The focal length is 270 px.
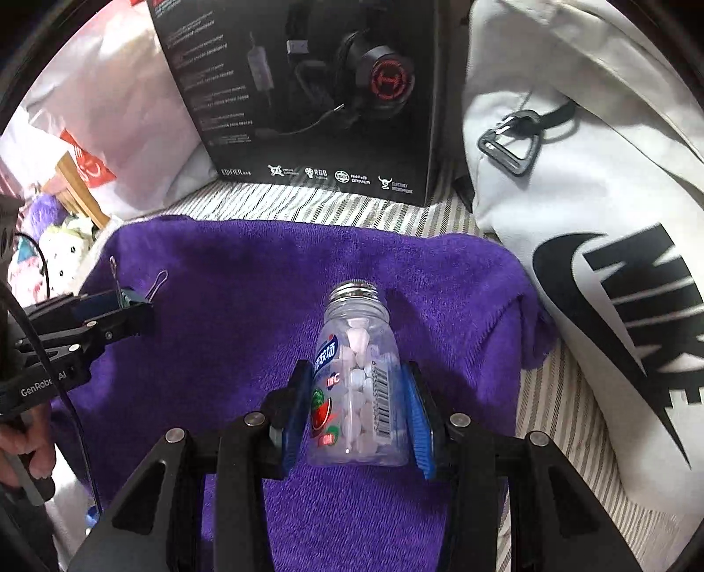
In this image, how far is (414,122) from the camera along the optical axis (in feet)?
0.44

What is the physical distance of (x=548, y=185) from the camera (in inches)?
3.83

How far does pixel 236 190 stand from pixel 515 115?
24.3 cm

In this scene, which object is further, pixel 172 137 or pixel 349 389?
pixel 172 137

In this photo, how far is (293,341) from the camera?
144 millimetres

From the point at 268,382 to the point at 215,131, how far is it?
0.21 m

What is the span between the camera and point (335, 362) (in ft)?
0.33

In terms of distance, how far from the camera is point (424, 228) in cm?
18.3

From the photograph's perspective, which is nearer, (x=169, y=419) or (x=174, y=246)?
(x=169, y=419)

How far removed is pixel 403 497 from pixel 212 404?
113 mm

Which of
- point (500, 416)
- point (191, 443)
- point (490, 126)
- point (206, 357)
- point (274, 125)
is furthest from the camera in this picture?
point (274, 125)

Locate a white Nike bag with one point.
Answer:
(594, 229)

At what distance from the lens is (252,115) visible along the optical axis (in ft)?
0.52

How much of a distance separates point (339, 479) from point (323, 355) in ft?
0.20

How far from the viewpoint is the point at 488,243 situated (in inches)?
4.81

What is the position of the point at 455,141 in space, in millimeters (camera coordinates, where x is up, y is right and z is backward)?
(124, 76, -177)

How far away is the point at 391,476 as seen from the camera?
106 mm

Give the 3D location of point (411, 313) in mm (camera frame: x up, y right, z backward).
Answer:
(-8, 28, -142)
